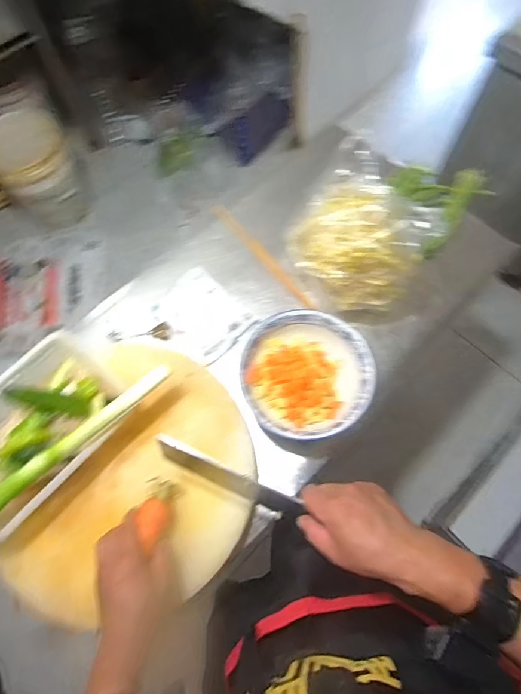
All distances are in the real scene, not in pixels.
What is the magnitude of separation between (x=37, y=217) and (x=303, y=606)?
186.2 cm

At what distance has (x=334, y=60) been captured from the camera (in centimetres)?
201.9

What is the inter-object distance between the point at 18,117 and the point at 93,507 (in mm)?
1647

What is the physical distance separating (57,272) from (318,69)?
166.3 centimetres

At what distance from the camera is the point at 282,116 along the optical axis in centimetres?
182.2

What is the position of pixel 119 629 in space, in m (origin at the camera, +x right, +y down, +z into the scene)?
(-0.161, 0.323, 0.452)

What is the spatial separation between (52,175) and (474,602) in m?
1.954

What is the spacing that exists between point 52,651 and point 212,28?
2.599m

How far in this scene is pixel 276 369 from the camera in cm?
64.6

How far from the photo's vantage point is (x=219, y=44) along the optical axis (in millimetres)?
1876

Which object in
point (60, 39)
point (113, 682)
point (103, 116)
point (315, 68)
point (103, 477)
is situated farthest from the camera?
point (315, 68)

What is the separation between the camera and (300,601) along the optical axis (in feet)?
1.464

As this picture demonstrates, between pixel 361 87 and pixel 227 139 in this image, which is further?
pixel 361 87

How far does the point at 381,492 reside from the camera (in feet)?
1.384

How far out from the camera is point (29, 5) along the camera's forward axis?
4.900 ft

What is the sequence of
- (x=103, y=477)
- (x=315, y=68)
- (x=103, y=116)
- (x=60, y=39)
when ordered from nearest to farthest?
(x=103, y=477)
(x=60, y=39)
(x=103, y=116)
(x=315, y=68)

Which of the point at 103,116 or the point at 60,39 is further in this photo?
the point at 103,116

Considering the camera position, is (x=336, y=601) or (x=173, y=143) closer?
(x=336, y=601)

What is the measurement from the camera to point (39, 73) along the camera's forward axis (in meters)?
1.671

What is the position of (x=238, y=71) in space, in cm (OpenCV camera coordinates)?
(-10.8, -136.4, 196.2)

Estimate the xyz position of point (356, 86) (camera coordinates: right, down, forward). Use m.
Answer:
(0.508, -1.380, 2.098)

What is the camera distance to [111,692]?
0.411 metres

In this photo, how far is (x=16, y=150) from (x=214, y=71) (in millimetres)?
1010
